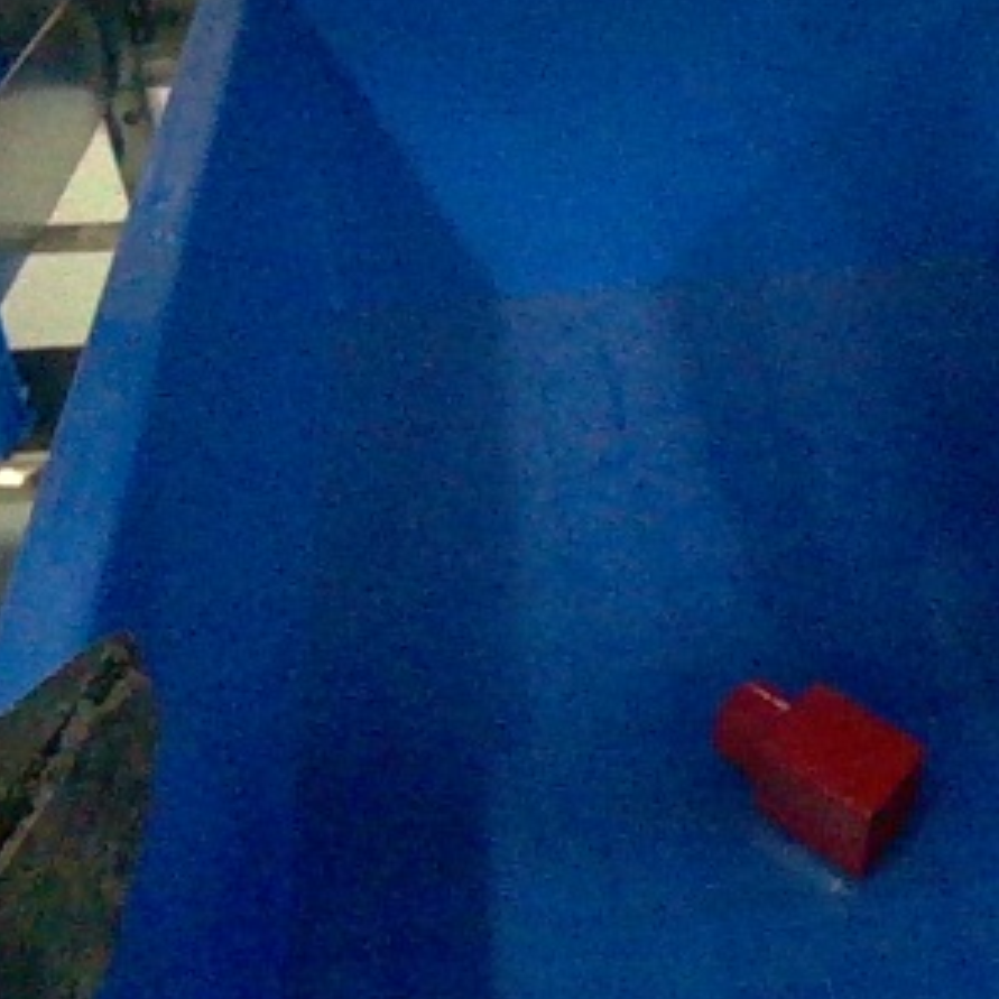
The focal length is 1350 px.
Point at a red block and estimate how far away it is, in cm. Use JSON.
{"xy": [825, 768], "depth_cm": 37.5}
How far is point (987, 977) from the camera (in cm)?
36.2
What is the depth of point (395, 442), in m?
0.544
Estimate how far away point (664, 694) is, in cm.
44.2
